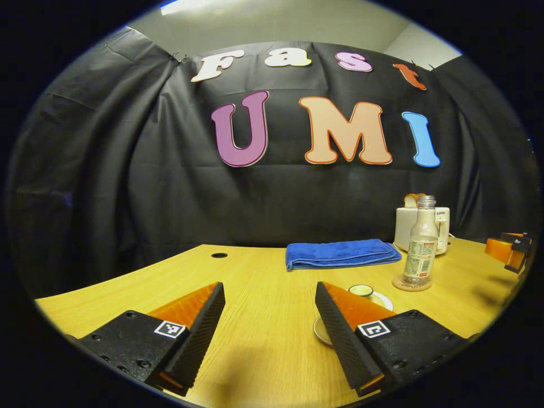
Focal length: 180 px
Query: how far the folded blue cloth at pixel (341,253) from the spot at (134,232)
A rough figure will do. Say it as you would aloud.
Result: Twenty-nine inches
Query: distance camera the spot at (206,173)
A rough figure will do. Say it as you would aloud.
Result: Twenty-seven inches
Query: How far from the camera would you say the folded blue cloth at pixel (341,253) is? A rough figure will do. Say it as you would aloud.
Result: Nineteen inches
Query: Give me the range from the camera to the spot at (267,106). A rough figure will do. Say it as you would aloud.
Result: Twenty-four inches
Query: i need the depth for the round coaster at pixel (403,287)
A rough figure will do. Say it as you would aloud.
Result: Nine inches
